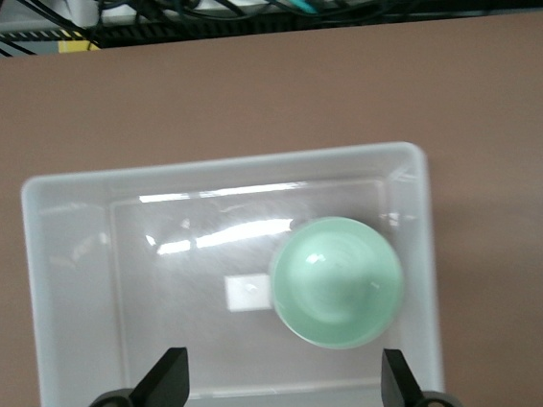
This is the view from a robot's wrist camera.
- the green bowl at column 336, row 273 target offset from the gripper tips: right by 3.9 cm, up by 0.2 cm, forward by 22.5 cm
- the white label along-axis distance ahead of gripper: 22.8 cm
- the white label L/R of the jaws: left
